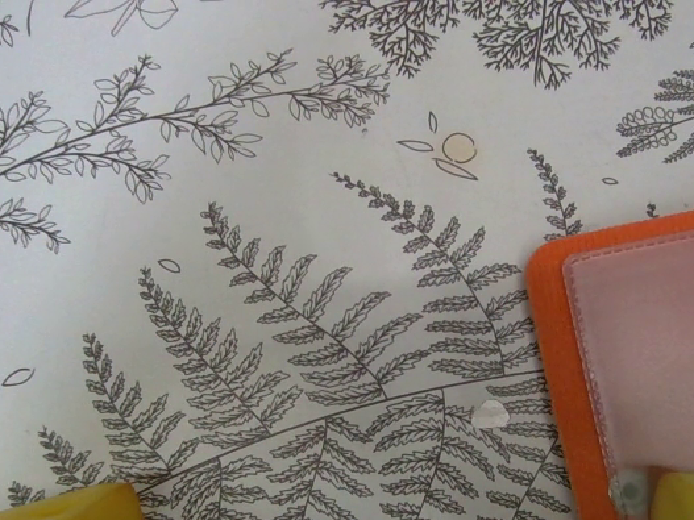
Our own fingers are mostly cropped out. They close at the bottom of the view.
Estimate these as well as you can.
sideways and up-down TCP shift to the card holder at (669, 319):
0.057 m to the right; 0.025 m up
TCP to the card holder at (669, 319) along tool axis:
0.025 m
